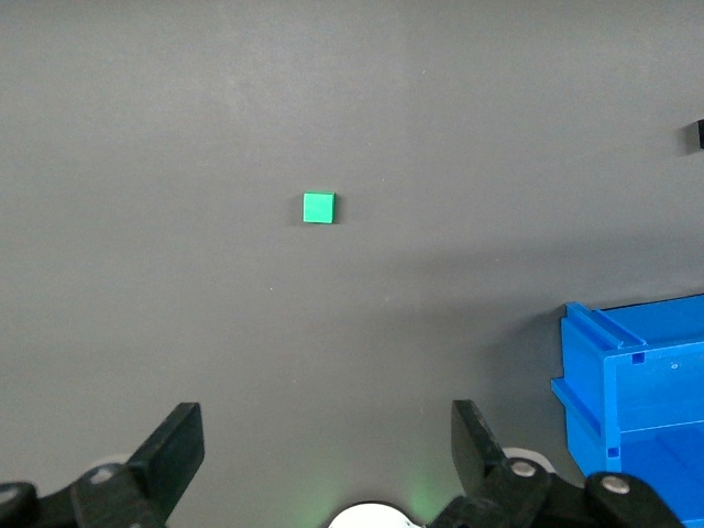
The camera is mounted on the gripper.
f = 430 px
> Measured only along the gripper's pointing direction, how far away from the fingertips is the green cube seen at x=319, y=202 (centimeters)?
That'd be 38.6cm.
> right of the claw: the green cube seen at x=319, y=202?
no
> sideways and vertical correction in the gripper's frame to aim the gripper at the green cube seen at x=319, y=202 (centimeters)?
It's 3.6cm to the left and 11.2cm up in the gripper's frame.
